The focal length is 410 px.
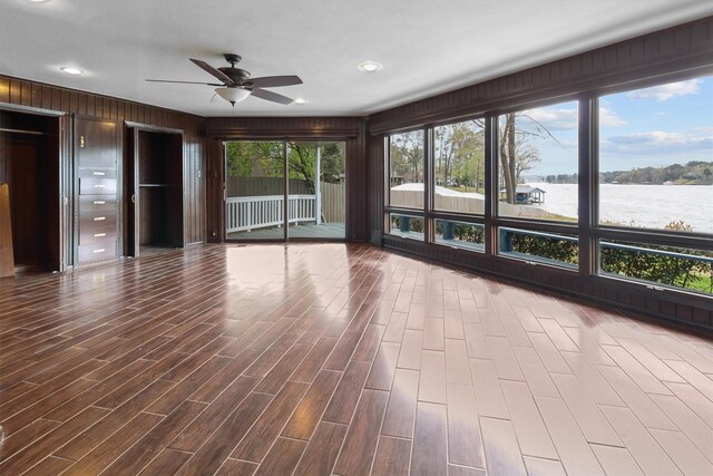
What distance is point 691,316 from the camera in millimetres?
3451

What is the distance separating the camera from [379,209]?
25.6 feet

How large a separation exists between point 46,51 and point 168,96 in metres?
2.10

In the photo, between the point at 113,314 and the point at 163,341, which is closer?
the point at 163,341

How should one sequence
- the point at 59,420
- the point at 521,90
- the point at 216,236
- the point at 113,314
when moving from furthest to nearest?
the point at 216,236 > the point at 521,90 > the point at 113,314 > the point at 59,420

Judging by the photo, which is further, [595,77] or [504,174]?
[504,174]

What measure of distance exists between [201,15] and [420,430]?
3.40m

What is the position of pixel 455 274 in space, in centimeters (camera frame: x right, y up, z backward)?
(131, -49, -544)

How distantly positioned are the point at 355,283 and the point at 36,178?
469 centimetres

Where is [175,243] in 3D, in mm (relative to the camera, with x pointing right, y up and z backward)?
(-3419, -105, -7723)

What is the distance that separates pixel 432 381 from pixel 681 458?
1133 mm

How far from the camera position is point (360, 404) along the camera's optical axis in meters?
2.12

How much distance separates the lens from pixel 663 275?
3.86 metres

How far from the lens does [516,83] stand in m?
4.89

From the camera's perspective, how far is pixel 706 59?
10.7ft

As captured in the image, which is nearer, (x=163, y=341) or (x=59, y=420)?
(x=59, y=420)

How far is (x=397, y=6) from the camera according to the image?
3.19m

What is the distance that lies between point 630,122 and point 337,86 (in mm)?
3513

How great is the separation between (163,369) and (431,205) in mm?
4926

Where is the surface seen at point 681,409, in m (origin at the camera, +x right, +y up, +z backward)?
(1.64, -0.87, -2.07)

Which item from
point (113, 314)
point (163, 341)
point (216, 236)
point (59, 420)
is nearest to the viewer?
point (59, 420)

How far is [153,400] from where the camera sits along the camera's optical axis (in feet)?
7.04

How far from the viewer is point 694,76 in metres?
3.41
